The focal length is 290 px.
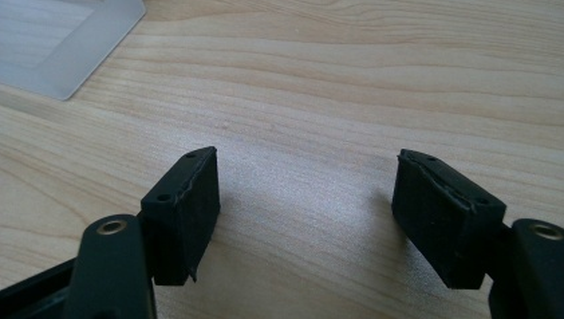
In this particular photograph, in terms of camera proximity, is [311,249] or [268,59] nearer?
[311,249]

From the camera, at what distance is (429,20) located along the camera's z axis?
15.7 cm

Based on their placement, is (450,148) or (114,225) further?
(450,148)

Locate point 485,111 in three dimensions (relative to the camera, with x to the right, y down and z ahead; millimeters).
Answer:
(90, -21, 127)

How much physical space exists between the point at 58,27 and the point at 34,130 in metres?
0.067

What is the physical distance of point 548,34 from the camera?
0.152 m

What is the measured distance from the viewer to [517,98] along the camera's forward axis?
0.131 m

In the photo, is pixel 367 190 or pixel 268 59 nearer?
pixel 367 190

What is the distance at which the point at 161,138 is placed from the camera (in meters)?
0.120

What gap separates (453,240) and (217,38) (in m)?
0.137

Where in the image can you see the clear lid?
[59,44]

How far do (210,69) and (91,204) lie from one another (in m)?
0.077

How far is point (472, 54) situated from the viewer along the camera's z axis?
0.144 m

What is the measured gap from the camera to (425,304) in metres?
0.091

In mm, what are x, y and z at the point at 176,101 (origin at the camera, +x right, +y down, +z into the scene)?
(-47, -26, 129)

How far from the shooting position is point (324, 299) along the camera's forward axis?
9.1 centimetres

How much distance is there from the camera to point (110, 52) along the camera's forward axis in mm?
145

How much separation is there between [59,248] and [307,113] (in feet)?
0.342
